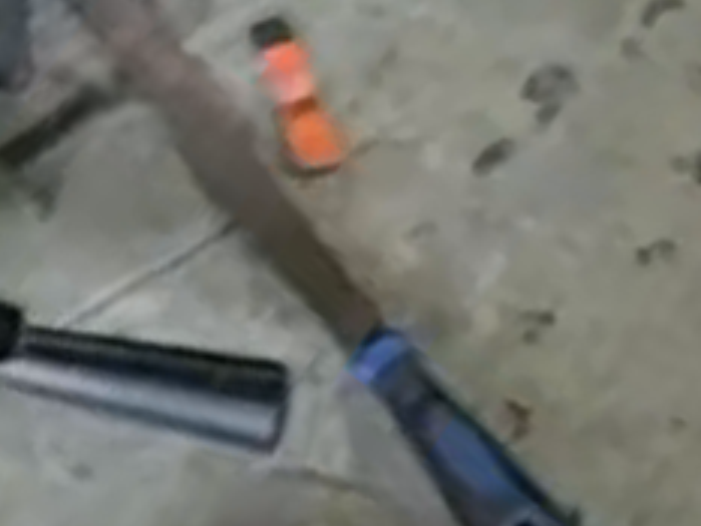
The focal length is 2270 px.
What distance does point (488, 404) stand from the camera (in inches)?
31.45

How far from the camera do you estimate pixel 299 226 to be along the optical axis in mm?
809

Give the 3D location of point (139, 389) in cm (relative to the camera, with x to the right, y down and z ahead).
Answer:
(-6.8, 4.0, 72.9)

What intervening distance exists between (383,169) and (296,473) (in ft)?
0.375

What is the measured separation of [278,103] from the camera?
2.708ft

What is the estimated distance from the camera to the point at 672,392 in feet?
2.662

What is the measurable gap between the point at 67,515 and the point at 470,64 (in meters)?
0.222

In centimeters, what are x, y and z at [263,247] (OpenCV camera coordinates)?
(-3.1, -0.5, 80.9)

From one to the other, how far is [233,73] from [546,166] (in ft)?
0.390

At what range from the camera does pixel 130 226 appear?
810 mm

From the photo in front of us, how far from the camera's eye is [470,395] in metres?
0.798

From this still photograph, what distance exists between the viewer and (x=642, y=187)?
2.739 ft

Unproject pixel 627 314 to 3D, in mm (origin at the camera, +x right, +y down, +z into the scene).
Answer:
(98, 18, 817)

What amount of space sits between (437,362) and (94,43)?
0.169 m

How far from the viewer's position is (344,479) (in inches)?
31.52

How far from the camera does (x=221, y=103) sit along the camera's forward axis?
823 mm
